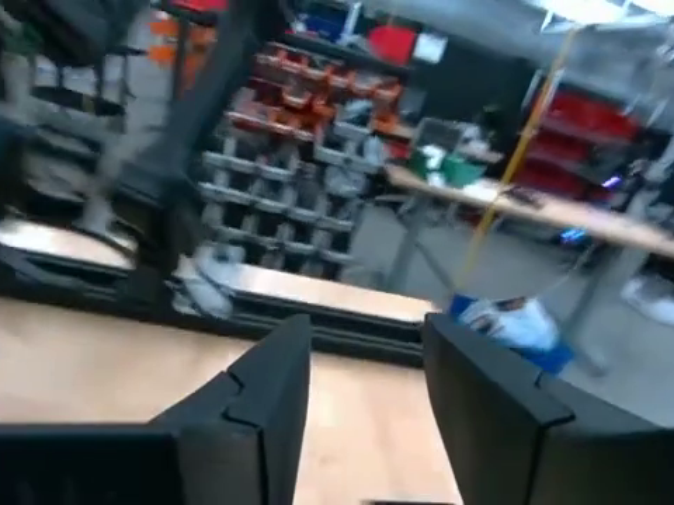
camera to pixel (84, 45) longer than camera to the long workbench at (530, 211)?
Nope.
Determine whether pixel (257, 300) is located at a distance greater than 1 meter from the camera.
Nope.
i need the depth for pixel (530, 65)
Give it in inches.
That's 172.9 inches.
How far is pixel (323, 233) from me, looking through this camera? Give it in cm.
214.0 centimeters.
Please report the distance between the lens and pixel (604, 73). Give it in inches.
It's roughly 171.2 inches from the lens.
